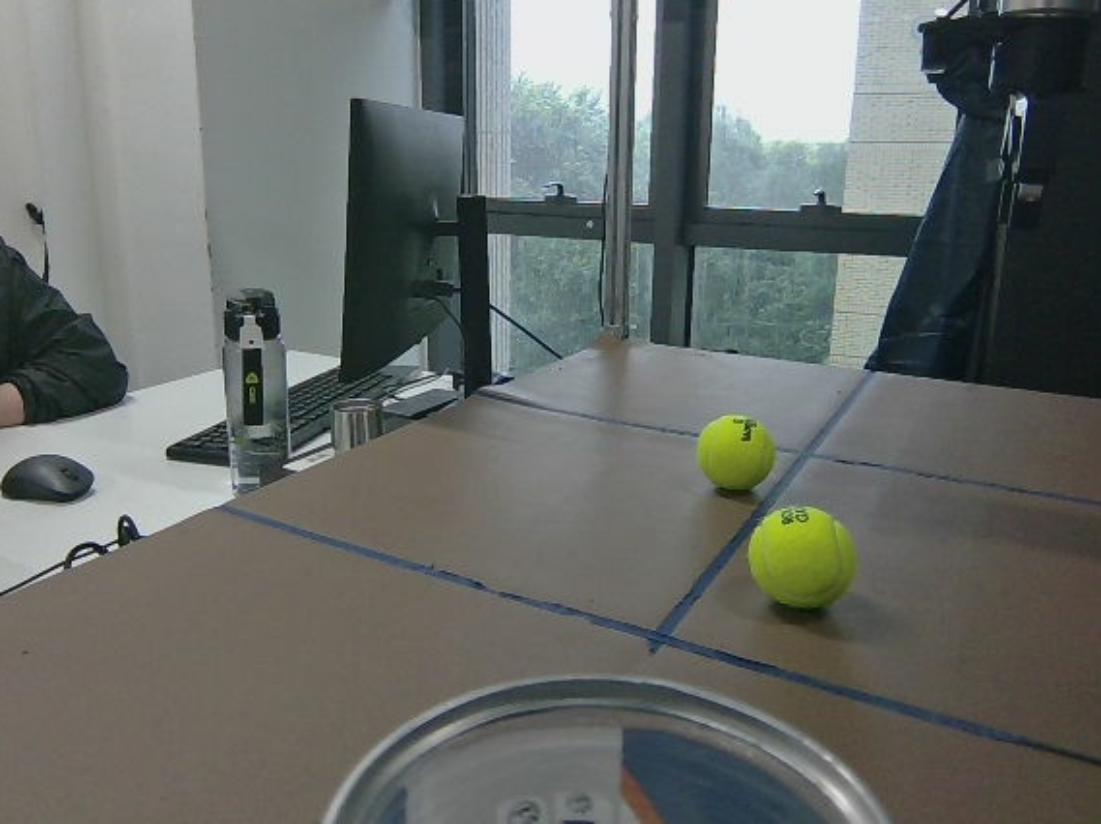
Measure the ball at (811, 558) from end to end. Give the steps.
True size ≈ 6.7 cm
Opposite edges: (749, 558), (856, 558)
Size in pixels = 856 - 749 = 107 px
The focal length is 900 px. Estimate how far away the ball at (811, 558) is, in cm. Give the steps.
Depth = focal length * true size / size in pixels = 900 * 6.7 / 107 = 56.4 cm
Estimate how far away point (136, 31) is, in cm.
224.9
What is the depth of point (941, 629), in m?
0.57
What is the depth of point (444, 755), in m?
0.45
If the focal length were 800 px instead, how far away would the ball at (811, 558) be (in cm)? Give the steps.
Depth = focal length * true size / size in pixels = 800 * 6.7 / 107 = 50.1 cm
